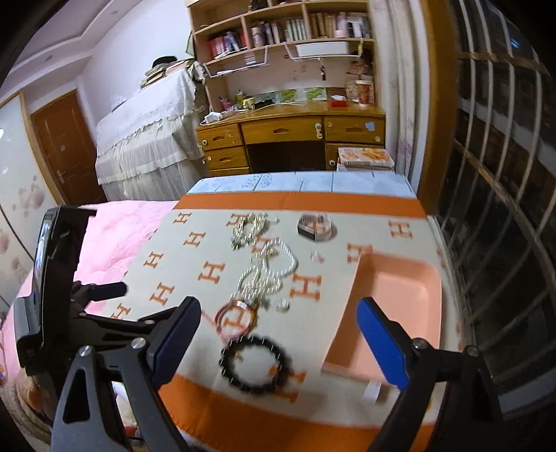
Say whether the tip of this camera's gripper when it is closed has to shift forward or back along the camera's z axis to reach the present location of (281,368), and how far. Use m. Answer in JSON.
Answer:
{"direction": "forward", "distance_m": 0.098}

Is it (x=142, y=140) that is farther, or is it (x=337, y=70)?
(x=142, y=140)

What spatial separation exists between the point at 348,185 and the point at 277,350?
1.400 feet

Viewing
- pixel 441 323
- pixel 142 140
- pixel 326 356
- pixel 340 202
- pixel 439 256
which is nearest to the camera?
pixel 326 356

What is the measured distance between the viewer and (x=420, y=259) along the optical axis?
31.0 centimetres

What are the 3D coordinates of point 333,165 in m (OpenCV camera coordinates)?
(0.317, -0.434, 1.168)

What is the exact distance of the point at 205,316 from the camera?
0.309 meters

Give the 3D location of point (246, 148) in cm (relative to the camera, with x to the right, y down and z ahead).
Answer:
(-20.6, -57.9, 126.2)

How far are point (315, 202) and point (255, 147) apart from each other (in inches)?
40.54

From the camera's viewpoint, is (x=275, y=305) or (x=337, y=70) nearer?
(x=275, y=305)

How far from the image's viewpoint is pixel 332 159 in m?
1.143

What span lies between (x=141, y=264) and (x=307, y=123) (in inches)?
41.04

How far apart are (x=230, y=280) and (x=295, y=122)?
1.019 m

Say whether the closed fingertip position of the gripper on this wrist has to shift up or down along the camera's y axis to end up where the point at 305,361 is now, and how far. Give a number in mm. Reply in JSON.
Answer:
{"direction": "down", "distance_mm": 119}

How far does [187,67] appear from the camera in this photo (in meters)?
1.057

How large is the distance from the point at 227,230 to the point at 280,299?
21.3 cm

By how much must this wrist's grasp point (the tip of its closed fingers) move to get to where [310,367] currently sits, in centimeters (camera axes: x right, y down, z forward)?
(3.8, 12.4, 10.1)

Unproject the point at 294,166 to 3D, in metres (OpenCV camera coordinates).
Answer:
(0.110, -0.520, 1.446)

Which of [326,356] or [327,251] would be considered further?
[327,251]

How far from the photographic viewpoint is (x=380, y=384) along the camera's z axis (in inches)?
6.83

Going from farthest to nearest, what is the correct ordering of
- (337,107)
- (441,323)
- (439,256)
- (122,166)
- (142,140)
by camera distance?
(122,166) > (142,140) > (337,107) > (439,256) > (441,323)

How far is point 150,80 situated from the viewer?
115.5cm

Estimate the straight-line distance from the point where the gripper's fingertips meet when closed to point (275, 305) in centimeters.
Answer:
18.7

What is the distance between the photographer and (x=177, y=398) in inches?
8.27

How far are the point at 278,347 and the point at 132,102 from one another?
2142 mm

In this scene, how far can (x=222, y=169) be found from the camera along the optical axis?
1.406m

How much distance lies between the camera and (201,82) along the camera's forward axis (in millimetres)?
1171
